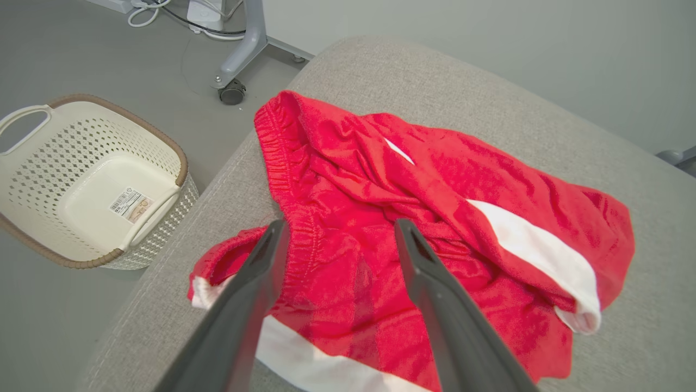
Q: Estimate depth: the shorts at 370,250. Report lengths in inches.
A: Approx. 6.4 inches
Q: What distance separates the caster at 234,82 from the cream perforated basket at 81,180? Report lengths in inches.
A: Approx. 15.5 inches
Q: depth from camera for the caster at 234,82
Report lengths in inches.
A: Approx. 26.1 inches
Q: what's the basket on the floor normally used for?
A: it's normally used for holding laundry or other household things.
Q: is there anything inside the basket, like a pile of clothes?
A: no, just a label stuck in it
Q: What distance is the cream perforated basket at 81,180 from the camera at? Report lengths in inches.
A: Approx. 20.9 inches
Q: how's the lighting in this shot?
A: it's bright and fairly even, with no harsh shadows.
